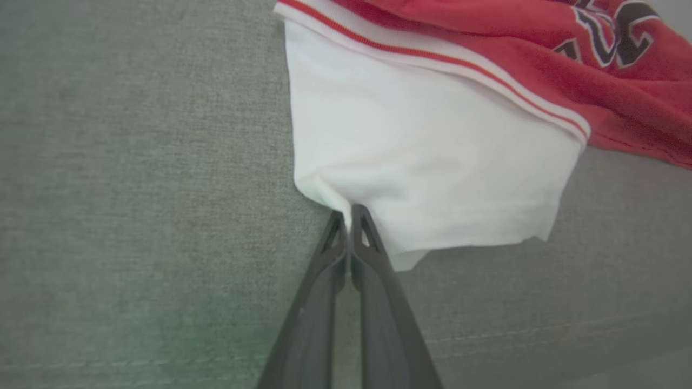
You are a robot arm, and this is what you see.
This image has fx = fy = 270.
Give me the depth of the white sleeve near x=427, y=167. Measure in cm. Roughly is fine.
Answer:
Approximately 11cm.
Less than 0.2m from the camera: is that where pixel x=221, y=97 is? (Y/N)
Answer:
Y
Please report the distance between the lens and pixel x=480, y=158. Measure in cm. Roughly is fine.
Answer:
Its depth is about 12cm.
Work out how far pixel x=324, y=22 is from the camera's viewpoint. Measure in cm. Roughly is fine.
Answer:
Around 12cm.
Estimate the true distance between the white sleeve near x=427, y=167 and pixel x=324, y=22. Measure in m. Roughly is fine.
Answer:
Around 0.08m, point to point.
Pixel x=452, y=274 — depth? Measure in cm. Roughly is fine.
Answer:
The depth is 11cm.
